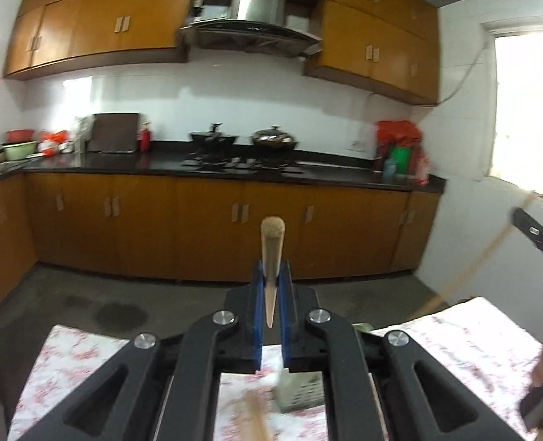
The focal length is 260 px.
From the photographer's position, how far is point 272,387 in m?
0.362

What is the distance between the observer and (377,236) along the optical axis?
1.639 m

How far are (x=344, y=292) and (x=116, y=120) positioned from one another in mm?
2019

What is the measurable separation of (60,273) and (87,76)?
146.5 cm

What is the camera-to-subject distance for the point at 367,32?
1292 mm

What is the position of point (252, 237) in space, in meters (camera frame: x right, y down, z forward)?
(-0.109, 0.095, 1.454)

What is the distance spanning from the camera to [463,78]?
1.277 metres

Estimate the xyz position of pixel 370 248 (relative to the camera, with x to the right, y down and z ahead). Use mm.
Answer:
(681, 200, 1667)

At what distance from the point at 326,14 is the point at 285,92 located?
26.27 inches

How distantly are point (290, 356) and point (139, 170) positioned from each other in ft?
4.425

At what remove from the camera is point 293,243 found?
152.7cm

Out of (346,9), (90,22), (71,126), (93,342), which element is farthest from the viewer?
(71,126)

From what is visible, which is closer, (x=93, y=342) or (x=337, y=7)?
(x=93, y=342)

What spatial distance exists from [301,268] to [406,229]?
0.828 m

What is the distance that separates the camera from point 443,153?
5.292 feet

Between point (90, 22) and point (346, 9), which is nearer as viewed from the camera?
point (90, 22)

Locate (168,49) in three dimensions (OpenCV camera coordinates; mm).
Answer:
(-606, -989, 1151)

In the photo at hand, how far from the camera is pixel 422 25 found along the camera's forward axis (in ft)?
4.297

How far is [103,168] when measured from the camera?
1140mm

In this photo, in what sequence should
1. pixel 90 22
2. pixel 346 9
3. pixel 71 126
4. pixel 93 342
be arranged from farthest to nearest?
pixel 71 126
pixel 346 9
pixel 90 22
pixel 93 342

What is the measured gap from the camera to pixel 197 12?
1.301 meters

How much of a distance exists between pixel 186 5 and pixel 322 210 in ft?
4.971

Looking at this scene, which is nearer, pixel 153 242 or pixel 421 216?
pixel 153 242
